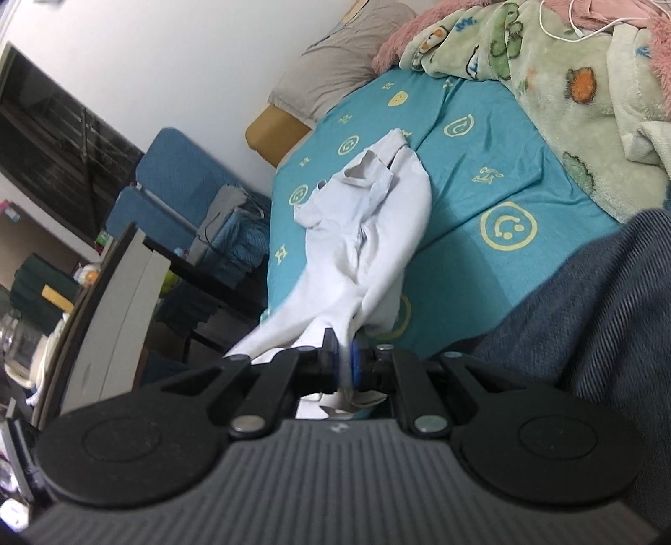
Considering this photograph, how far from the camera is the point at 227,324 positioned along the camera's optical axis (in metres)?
1.680

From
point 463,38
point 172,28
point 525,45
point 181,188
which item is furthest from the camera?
point 181,188

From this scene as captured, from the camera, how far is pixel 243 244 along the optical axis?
1.260 m

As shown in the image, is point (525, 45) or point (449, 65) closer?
point (525, 45)

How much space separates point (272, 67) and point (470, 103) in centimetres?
99.3

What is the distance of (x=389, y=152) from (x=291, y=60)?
927mm

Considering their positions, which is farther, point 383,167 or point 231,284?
point 231,284

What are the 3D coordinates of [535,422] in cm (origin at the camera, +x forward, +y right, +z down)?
(4.9, 4.1, 3.5)

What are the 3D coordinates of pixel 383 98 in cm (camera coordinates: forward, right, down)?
(88.6, 13.4, -49.9)

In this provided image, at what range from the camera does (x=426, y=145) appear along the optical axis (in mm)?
599

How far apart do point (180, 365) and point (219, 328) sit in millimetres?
528

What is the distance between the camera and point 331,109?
3.541ft

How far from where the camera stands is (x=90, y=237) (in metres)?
1.626

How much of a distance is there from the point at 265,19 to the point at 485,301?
1394mm

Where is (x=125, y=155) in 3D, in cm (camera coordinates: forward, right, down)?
(134.9, -118.7, -56.2)

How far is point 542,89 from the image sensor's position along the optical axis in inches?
13.49

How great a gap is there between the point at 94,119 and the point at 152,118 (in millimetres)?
412

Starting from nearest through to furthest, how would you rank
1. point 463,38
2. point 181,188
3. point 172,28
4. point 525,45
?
point 525,45
point 463,38
point 172,28
point 181,188

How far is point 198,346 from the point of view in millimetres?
1836

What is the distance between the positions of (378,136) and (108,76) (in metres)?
1.394

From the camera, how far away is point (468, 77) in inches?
23.92

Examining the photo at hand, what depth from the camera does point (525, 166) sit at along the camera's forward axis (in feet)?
1.324
